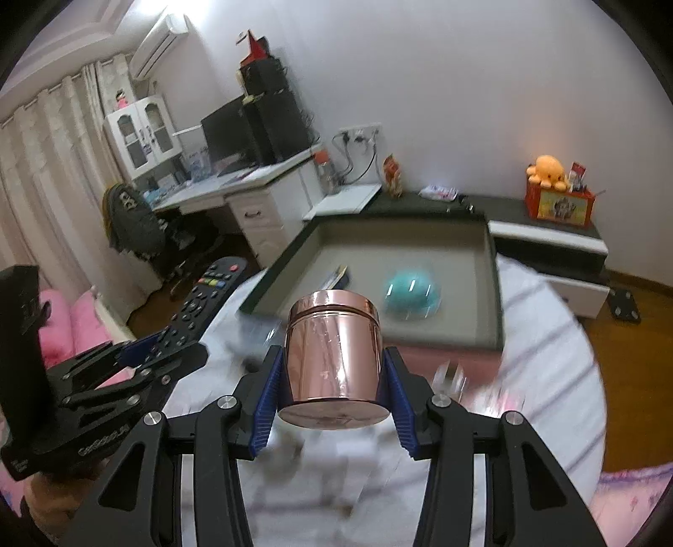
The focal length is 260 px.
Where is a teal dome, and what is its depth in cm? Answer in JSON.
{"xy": [412, 297], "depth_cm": 27.2}
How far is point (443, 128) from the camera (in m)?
0.978
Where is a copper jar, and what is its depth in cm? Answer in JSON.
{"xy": [335, 354], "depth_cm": 9.3}
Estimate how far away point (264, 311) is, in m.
0.327
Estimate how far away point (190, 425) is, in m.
0.066
